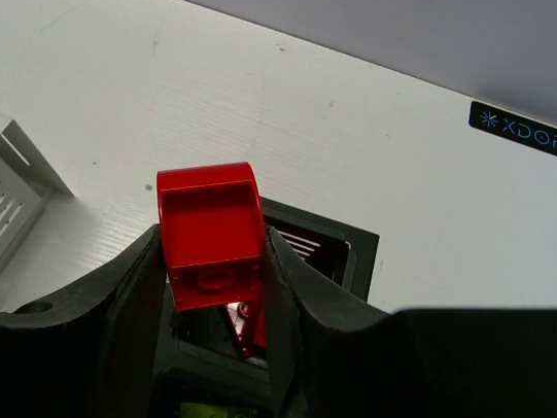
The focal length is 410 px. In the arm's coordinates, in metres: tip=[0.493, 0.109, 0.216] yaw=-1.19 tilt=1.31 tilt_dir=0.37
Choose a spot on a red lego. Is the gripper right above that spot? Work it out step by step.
Red lego: at (209, 206)
Going straight down, the gripper lands at: (214, 236)
Error right in the picture ≈ -0.002 m
Error up in the picture ≈ 0.005 m
Picture right, in the arm's axes = (cos(yaw), sin(yaw)) = (cos(-1.19), sin(-1.19)) = (0.372, -0.928)
Picture up, in the arm's axes = (-sin(yaw), cos(yaw)) = (0.928, 0.372)
Move = error right × picture right + error up × picture up = -0.002 × (0.372, -0.928) + 0.005 × (0.928, 0.372) = (0.004, 0.004) m
Target = tip + move = (0.493, 0.109) + (0.004, 0.004) = (0.497, 0.113) m
Length of the move = √(0.004² + 0.004²) = 0.006 m
Lined up (within 0.02 m)? 0.006 < 0.02, so yes
